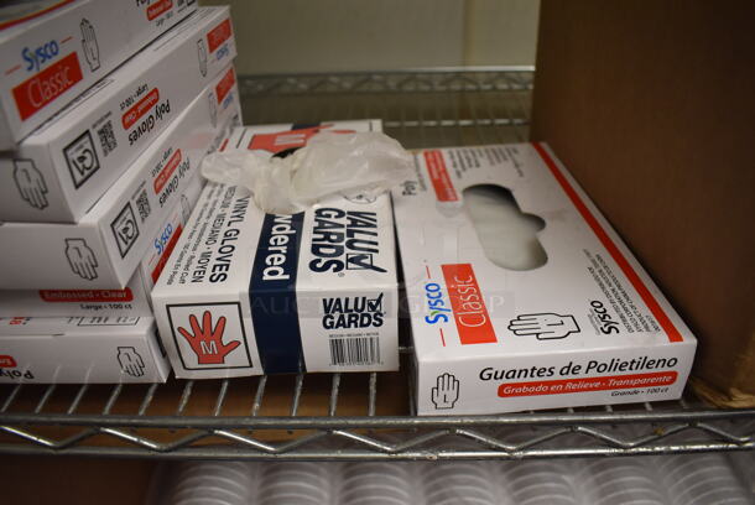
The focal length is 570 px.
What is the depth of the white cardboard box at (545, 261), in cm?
38.5
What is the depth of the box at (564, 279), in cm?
38.5
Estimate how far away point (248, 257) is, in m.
0.363
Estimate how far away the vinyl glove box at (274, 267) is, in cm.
39.4
